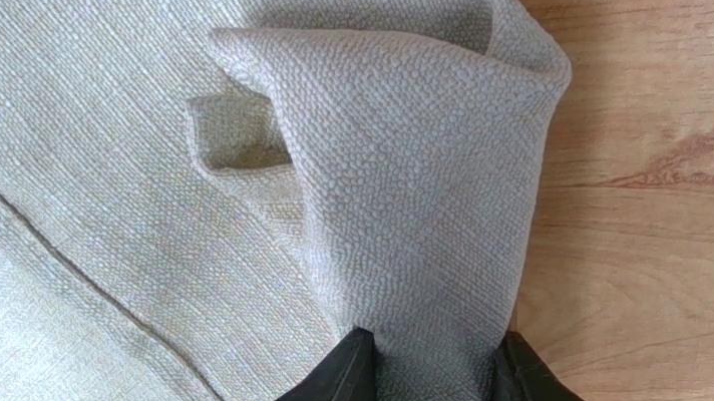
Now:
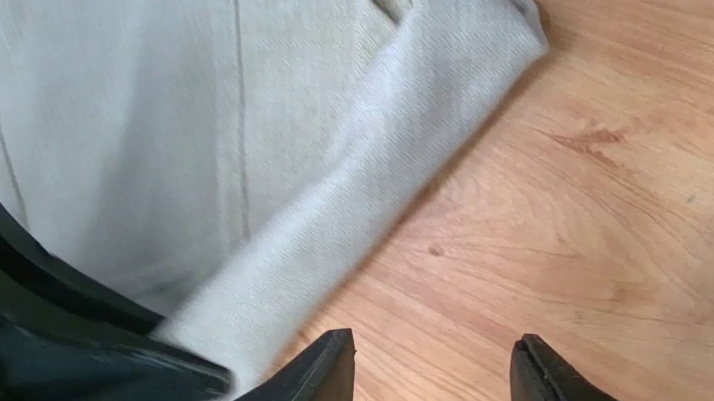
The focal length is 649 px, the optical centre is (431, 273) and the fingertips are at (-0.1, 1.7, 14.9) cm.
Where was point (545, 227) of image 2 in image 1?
[658, 309]
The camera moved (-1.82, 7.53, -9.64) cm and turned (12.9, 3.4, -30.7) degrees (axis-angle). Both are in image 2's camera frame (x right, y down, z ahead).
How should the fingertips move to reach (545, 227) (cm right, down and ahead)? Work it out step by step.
In image 1: (658, 309)
Lens distortion: small
Corrected for the turn = (658, 309) rotated by (-12.9, -3.4, 30.7) degrees = (538, 559)
Disparity in y = 559 - 227 = 332 px
Pixels from centre = 559 - 273 = 286 px
Depth = (focal length × move down - pixels from centre × move ahead) / disparity = (649 × 7.53 - 286 × (-9.64)) / 332 = (4886.97 - (-2757.04)) / 332 = 7644.01 / 332 = 23.0 cm
Right of the camera = (x - centre x) × depth / focal length = (545 - 431) × 23.0 / 649 = 4.0 cm
Down from the camera = (y - centre y) × depth / focal length = (227 - 273) × 23.0 / 649 = -1.6 cm
Offset = (right, down, depth) - fingertips = (4.0, -1.6, 23.0) - (-0.1, 1.7, 14.9) = (4.1, -3.3, 8.1) cm
Between the fingers? no
